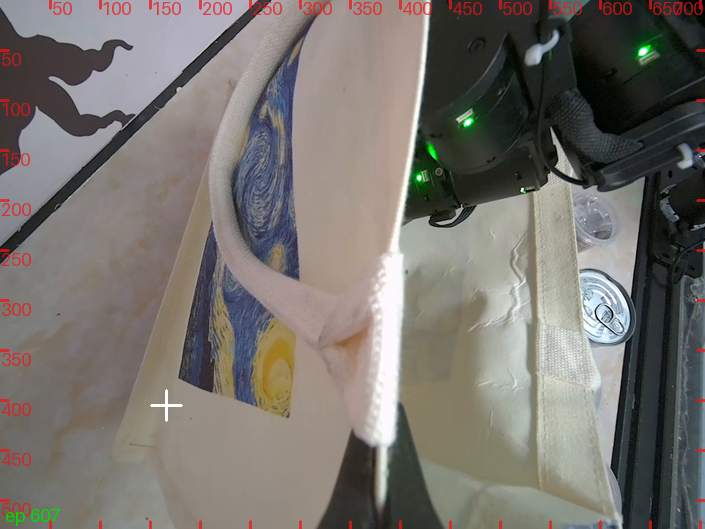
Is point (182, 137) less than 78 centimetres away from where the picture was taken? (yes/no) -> Yes.
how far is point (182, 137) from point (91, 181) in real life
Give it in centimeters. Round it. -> Around 12 centimetres.
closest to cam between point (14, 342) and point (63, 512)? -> Point (63, 512).
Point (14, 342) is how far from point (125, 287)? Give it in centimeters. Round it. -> Around 11 centimetres.
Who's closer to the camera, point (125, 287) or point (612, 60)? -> Point (612, 60).
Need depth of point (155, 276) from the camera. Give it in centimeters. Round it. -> Around 37 centimetres.
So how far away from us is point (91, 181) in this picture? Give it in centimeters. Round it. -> Around 41 centimetres.
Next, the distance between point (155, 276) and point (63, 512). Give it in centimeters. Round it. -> Around 21 centimetres.
